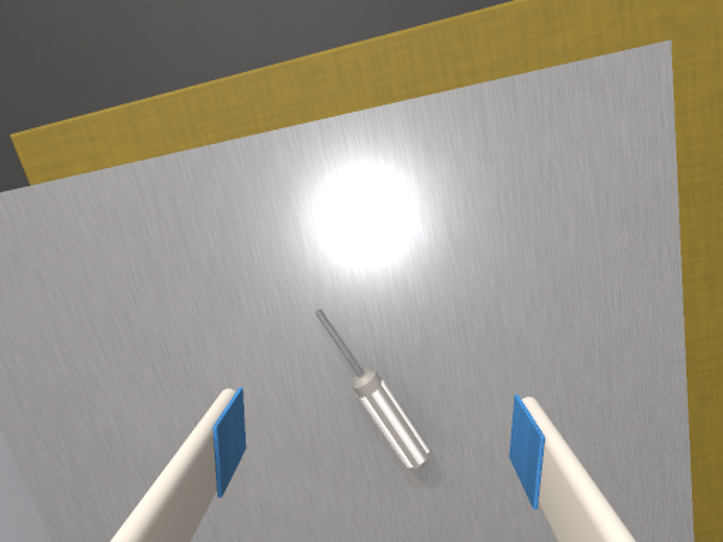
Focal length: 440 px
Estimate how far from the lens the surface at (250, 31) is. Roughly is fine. 97 centimetres.
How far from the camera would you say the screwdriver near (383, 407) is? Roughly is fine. 25 centimetres.
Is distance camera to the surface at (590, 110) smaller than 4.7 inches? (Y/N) N.
